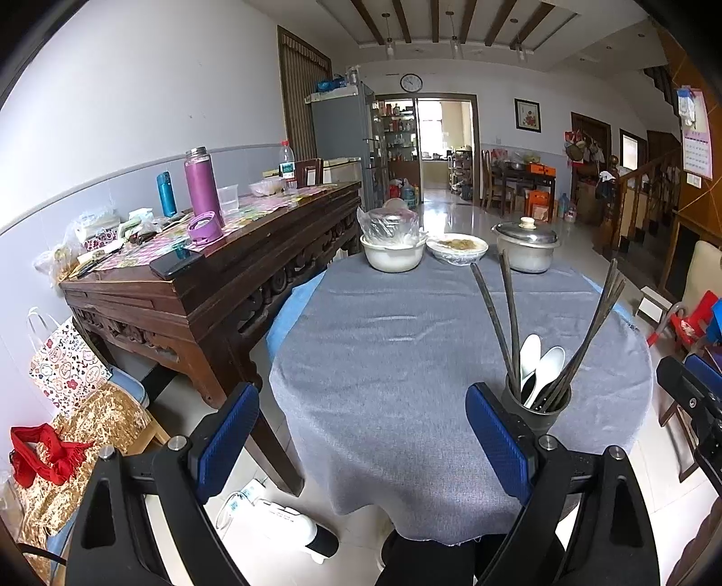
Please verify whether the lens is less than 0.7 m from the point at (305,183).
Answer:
No
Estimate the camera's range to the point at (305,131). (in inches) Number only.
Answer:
102.9
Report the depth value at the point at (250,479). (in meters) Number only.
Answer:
0.803
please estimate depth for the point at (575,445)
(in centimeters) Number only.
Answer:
25.4
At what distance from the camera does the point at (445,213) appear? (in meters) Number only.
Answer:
3.831
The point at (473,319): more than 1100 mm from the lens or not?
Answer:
No
